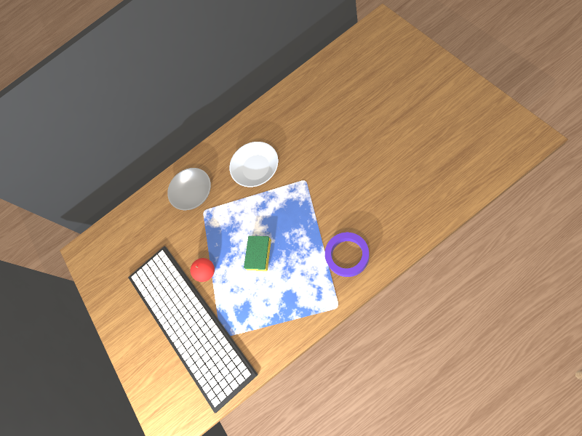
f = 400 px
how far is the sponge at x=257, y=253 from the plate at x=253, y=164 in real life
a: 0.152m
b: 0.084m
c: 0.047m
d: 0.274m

d

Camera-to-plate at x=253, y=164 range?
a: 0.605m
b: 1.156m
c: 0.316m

b

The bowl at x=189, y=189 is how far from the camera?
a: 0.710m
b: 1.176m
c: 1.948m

b

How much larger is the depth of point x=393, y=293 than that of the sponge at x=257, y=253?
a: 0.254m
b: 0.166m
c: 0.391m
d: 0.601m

d

